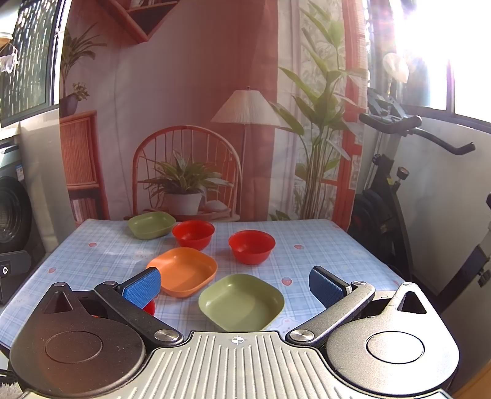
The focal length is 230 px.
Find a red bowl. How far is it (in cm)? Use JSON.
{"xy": [254, 245], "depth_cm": 61.3}
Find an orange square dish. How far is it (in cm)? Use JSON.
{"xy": [184, 269], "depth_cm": 53.7}
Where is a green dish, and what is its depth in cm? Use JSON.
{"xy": [239, 302], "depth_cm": 44.1}
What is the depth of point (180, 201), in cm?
86.0
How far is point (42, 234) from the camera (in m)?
1.26
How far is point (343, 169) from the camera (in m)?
0.85
